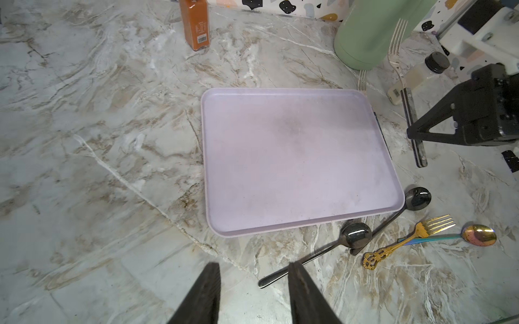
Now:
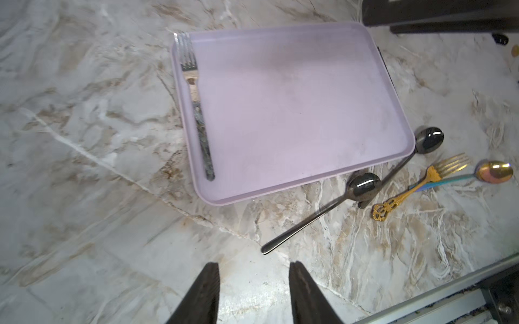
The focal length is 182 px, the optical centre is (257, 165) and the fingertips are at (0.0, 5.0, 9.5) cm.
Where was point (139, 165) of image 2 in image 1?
[161, 193]
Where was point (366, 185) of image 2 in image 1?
[357, 234]
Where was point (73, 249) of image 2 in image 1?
[95, 261]
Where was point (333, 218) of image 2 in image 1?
[326, 261]
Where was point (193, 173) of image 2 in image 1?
[206, 204]
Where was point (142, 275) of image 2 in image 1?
[150, 293]
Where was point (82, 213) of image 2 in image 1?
[108, 229]
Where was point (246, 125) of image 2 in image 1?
[255, 168]
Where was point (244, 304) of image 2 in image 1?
out of view
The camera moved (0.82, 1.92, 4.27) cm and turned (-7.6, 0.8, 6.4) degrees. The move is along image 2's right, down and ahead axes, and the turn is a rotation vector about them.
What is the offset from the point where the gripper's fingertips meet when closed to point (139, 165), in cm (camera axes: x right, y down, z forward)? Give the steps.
Match in image 1: (161, 193)
Lens distortion: small
Corrected for the turn = (161, 193) rotated by (7.6, -0.8, -6.4) degrees = (162, 179)
Shift in x = 162 - 139 = 23 px
Pixels from centre = 162 - 257 = -95 px
Depth = (focal length × move right - pixels from centre × move ahead) / shift = (182 × 0.82 - (-95) × 4.27) / 23 = (149.24 - (-405.65)) / 23 = 554.89 / 23 = 24.1 cm
Right of the camera = (x - centre x) × depth / focal length = (139 - 257) × 24.1 / 182 = -15.6 cm
Down from the camera = (y - centre y) × depth / focal length = (165 - 165) × 24.1 / 182 = 0.0 cm
Offset = (right, down, depth) - fingertips = (-15.6, 0.0, 24.1) - (0.0, 5.0, 9.5) = (-15.6, -5.0, 14.6) cm
Between the fingers? no
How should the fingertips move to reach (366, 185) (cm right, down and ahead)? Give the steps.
Match in image 1: (357, 234)
Lens distortion: small, but non-square pixels can throw off triangulation
Depth by eye ≈ 27.0 cm
Right of the camera ≈ 16.2 cm
Down from the camera ≈ 2.8 cm
Offset = (right, down, depth) - fingertips = (16.2, 2.8, 27.0) - (0.0, 5.0, 9.5) = (16.2, -2.2, 17.5) cm
Between the fingers? no
